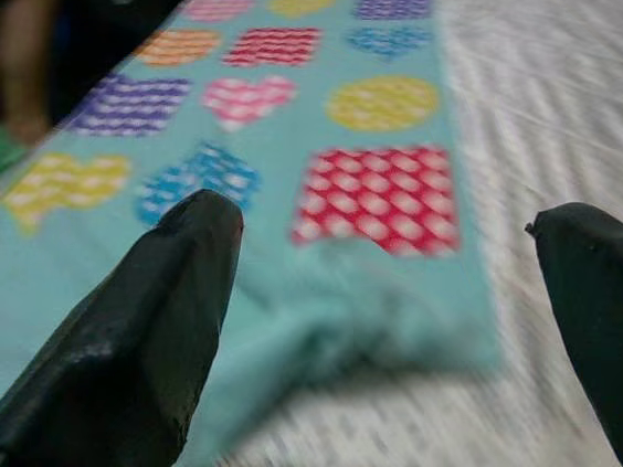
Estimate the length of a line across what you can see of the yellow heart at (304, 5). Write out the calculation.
Actual span ≈ 11.8 cm
Opposite edges: (270, 7), (332, 4)
Apparent span = √((332 - 270)² + (7 - 4)²) = 62 px
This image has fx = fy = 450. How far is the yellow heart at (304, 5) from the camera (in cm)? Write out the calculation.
Distance = focal length · actual span / apparent span = 450 · 11.8 / 62 = 85.6 cm
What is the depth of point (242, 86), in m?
0.61
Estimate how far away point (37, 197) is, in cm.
44.4
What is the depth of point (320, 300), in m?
0.26
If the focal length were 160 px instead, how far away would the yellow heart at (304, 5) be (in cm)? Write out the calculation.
Distance = focal length · actual span / apparent span = 160 · 11.8 / 62 = 30.5 cm
